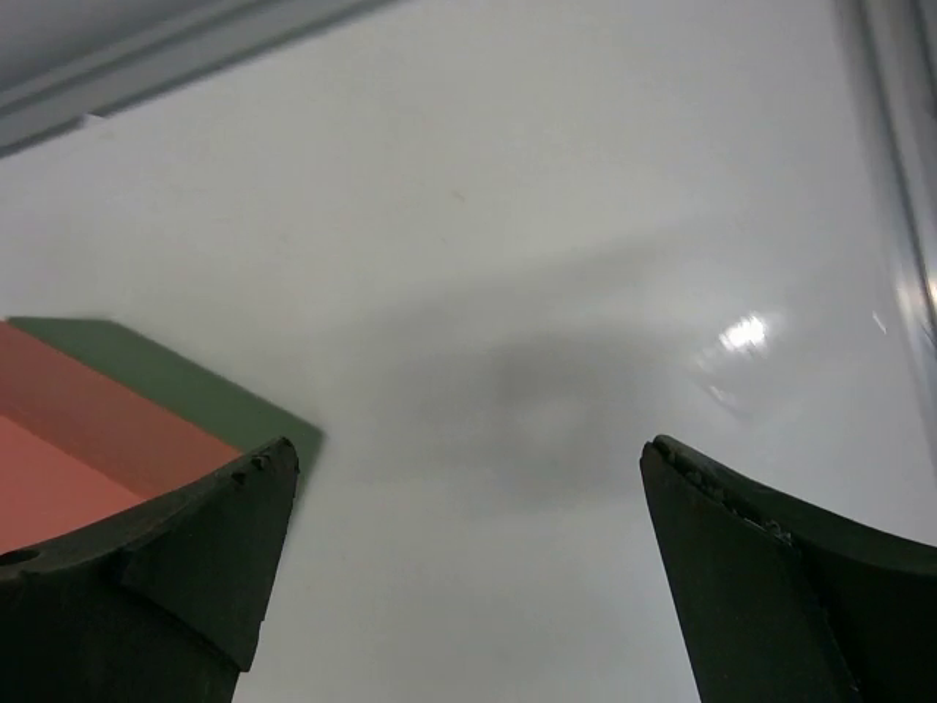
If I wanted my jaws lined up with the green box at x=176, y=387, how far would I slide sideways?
7.9 inches to the left, approximately.
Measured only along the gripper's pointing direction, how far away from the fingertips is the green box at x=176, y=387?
6.4 inches along the approach axis.
